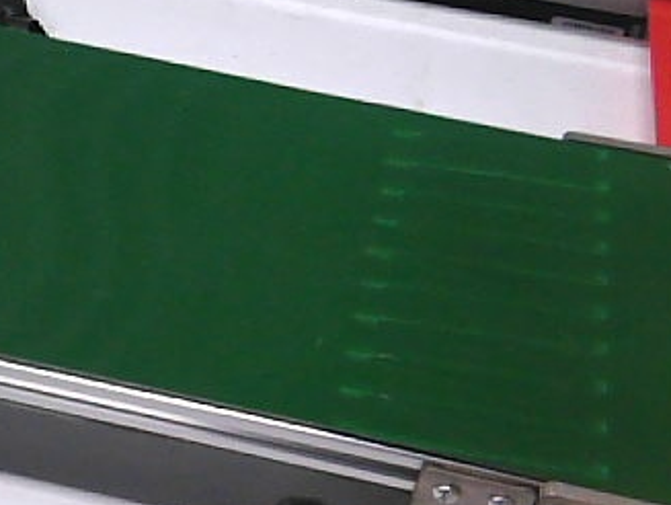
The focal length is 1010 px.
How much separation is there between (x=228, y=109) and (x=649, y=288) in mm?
162

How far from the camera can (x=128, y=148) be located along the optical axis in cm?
36.1

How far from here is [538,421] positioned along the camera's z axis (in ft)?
0.993

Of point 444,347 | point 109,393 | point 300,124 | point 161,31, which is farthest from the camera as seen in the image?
point 161,31

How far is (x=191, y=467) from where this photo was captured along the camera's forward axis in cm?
31.8

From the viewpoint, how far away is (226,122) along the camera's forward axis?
0.376 metres

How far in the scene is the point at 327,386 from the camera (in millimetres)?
303

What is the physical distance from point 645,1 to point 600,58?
38 millimetres

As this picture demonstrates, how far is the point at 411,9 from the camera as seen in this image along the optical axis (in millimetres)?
557

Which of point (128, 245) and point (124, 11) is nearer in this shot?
point (128, 245)

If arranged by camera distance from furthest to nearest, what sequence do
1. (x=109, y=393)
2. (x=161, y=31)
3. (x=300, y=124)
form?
1. (x=161, y=31)
2. (x=300, y=124)
3. (x=109, y=393)

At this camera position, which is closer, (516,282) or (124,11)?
(516,282)

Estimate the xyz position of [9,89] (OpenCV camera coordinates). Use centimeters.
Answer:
(-12.2, -6.1, 37.5)

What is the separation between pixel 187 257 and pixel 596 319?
0.439ft

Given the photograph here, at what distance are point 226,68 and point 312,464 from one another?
26.7cm

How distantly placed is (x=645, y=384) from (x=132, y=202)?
176 mm

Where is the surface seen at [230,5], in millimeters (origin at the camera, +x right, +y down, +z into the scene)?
(-56, -131, 546)

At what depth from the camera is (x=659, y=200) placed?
372 mm

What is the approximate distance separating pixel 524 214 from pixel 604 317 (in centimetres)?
4.9

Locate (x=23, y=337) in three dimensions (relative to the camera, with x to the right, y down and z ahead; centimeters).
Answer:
(-9.5, 2.6, 30.1)

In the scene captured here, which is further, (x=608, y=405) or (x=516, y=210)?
(x=516, y=210)

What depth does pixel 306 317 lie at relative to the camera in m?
0.320

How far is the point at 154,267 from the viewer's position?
0.326 meters
